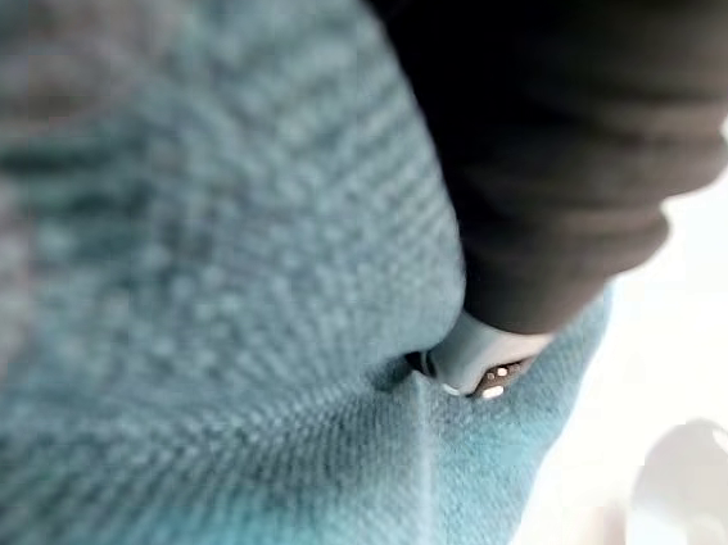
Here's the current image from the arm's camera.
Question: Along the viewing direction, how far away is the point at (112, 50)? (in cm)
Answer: About 4.1 cm from the camera.

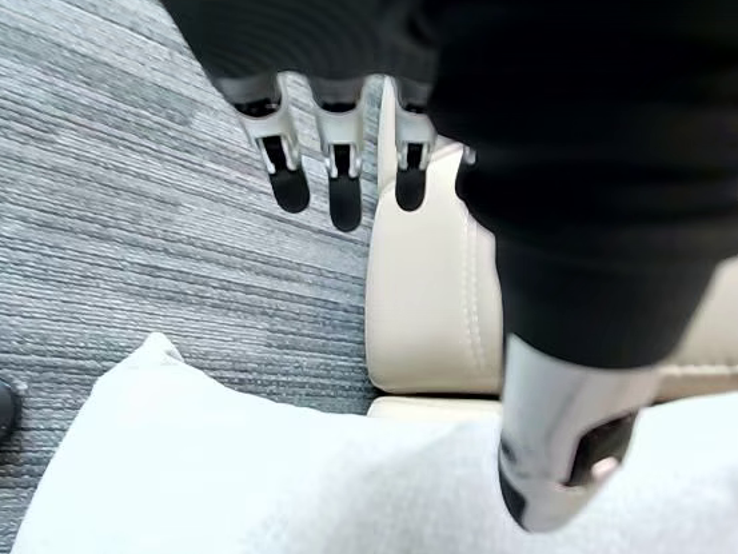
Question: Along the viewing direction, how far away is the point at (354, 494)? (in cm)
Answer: About 12.8 cm from the camera.

